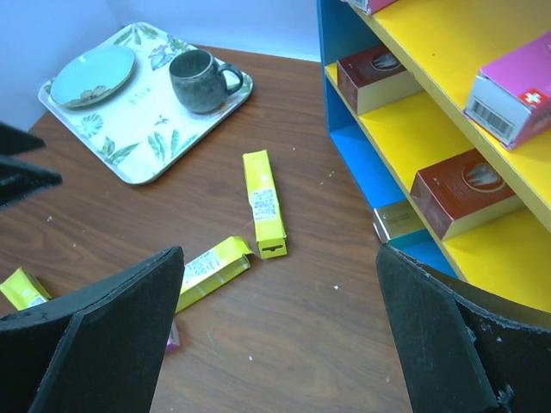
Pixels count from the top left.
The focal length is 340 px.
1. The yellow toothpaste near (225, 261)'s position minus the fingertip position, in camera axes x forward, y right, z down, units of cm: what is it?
[30.1, -7.5, 4.9]
